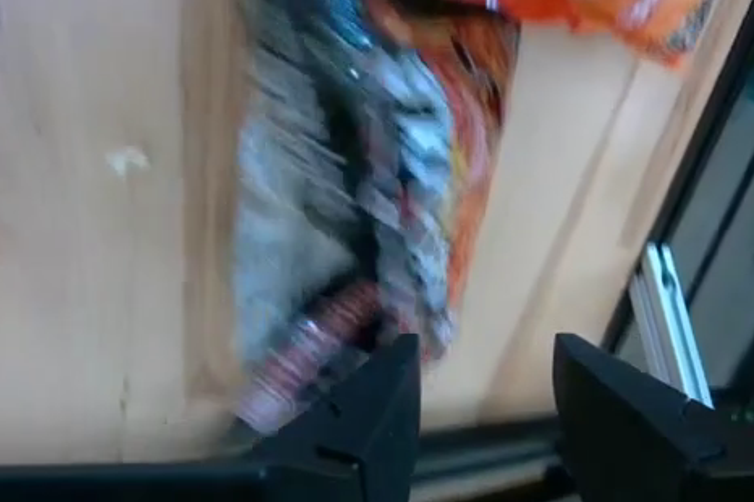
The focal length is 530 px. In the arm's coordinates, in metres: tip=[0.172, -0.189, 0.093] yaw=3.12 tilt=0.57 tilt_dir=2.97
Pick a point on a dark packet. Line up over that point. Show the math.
Dark packet: pixel (355, 214)
Where the gripper would land: (328, 233)
Error right in the picture: about 0.008 m
Error up in the picture: about 0.006 m
Picture right, in the arm's axes = (cos(yaw), sin(yaw)) = (cos(3.12), sin(3.12)) = (-1.000, 0.022)
Picture up, in the arm's axes = (-sin(yaw), cos(yaw)) = (-0.022, -1.000)
Move = error right * picture right + error up * picture up = 0.008 * (-1.000, 0.022) + 0.006 * (-0.022, -1.000) = (-0.008, -0.006) m
New position = tip + move = (0.172, -0.189) + (-0.008, -0.006) = (0.164, -0.195) m
Distance to move = sqrt((-0.008)^2 + (-0.006)^2) = 0.010 m
Lined up before the move (within 0.02 m)? 0.010 < 0.02, so yes
